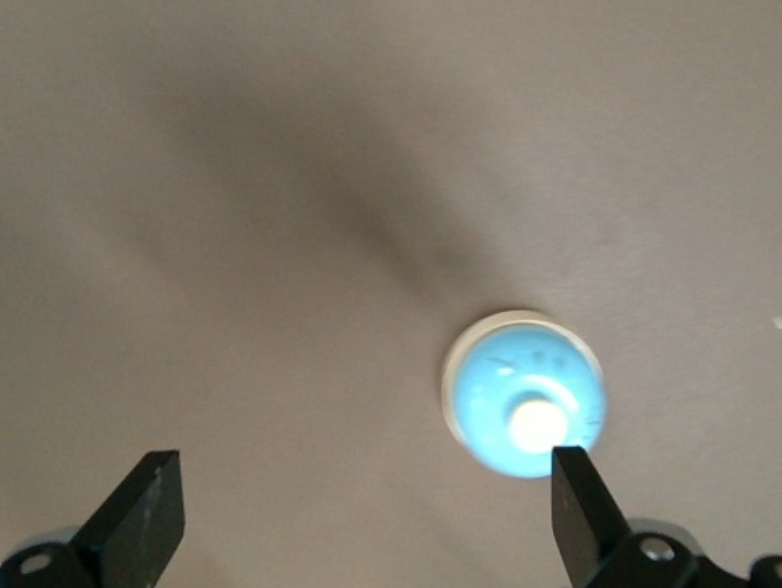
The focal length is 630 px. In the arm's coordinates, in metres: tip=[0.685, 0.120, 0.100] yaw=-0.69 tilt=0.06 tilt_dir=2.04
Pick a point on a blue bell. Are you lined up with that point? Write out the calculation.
Blue bell: pixel (524, 398)
Spot straight below the gripper: (392, 349)
Gap right in the picture ≈ 0.050 m
Gap up in the picture ≈ -0.008 m
Picture right, in the arm's axes = (cos(yaw), sin(yaw)) = (cos(-0.69), sin(-0.69)) = (0.771, -0.637)
Picture up, in the arm's axes = (-sin(yaw), cos(yaw)) = (0.637, 0.771)
Move = gap right × picture right + gap up × picture up = 0.050 × (0.771, -0.637) + (-0.008) × (0.637, 0.771) = (0.033, -0.038) m
Goal = tip + move = (0.685, 0.120) + (0.033, -0.038) = (0.718, 0.082) m
Length of the move = √(0.033² + (-0.038)²) = 0.050 m
Lined up (within 0.02 m)? 0.050 ≥ 0.02, so no
